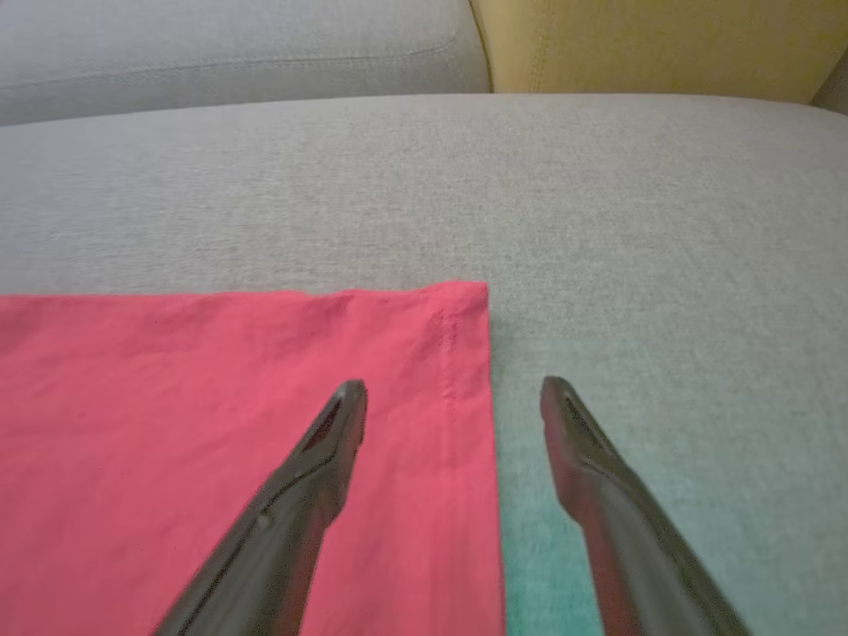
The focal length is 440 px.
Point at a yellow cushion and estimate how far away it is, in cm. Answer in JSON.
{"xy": [716, 47], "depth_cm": 35.1}
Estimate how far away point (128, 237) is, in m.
0.190
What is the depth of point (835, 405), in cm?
15.4
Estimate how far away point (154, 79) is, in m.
0.381
